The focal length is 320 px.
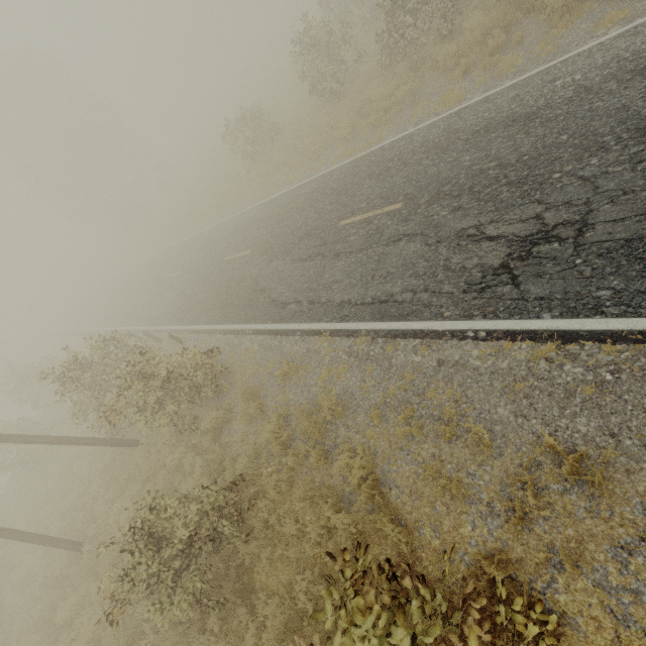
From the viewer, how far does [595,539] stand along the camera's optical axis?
374 centimetres

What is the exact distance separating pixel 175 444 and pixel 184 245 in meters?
15.7

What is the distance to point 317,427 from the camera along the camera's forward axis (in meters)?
6.82

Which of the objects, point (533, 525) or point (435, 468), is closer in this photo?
point (533, 525)

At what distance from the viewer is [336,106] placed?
16938 mm

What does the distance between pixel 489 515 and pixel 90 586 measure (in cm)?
1115

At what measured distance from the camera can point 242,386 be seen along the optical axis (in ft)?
32.1

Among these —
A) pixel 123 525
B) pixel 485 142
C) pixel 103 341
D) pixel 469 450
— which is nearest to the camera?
pixel 469 450

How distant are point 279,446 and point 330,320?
3294 millimetres

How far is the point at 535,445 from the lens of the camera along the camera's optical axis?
174 inches

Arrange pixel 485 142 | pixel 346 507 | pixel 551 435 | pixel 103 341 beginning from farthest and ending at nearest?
pixel 103 341 > pixel 485 142 > pixel 346 507 > pixel 551 435

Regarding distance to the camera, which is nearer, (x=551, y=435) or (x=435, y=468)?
(x=551, y=435)

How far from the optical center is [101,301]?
3228 cm

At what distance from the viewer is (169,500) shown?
645 cm

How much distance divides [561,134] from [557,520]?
22.9ft

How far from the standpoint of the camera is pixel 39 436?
32.6ft

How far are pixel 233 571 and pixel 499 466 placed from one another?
18.2 ft

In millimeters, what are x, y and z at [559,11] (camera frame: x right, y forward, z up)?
(6160, 8406, 8104)

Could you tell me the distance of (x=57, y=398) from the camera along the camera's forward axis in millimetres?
21547

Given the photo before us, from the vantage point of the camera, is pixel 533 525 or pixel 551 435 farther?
pixel 551 435

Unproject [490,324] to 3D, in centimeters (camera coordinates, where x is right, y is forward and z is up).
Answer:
(292, 564, -3)
